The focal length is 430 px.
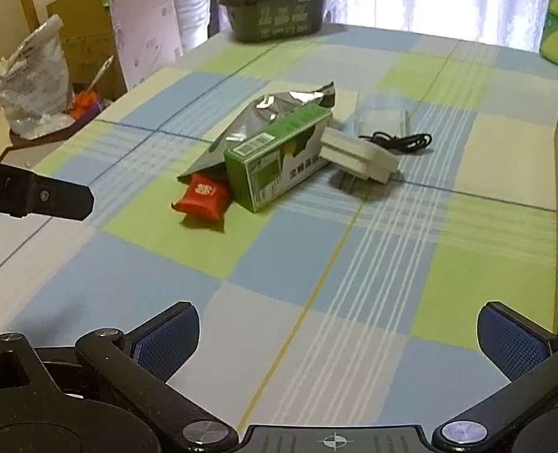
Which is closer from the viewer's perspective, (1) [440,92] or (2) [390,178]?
(2) [390,178]

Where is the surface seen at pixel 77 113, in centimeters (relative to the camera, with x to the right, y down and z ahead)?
(-57.6, -30.4, 112.6)

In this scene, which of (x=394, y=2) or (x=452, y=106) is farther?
(x=394, y=2)

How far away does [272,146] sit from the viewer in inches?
15.13

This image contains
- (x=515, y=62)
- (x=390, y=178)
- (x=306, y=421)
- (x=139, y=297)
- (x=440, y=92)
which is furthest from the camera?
(x=515, y=62)

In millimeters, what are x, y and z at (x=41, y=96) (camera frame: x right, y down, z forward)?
(-709, -362, 1122)

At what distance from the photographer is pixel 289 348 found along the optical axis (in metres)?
0.291

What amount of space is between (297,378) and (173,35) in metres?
1.515

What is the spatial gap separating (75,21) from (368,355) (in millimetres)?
1327

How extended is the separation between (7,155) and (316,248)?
89.0 cm

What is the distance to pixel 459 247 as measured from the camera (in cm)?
34.2

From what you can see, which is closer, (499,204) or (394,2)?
(499,204)

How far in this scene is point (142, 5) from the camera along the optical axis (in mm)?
1262

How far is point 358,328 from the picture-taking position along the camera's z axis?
29.7 cm

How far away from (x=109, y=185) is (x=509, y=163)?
1.417 ft

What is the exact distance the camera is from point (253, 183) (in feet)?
1.262

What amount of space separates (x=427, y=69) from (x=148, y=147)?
0.415 meters

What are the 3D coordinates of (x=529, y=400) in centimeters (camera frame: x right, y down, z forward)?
(4.1, 3.0, 6.1)

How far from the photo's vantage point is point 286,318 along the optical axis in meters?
0.311

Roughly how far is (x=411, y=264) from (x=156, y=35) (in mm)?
1366

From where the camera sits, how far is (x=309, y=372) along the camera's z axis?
0.900 feet

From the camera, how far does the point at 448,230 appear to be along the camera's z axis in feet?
1.178

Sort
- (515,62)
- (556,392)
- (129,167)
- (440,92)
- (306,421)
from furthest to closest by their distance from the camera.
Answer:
(515,62) > (440,92) > (129,167) > (306,421) > (556,392)
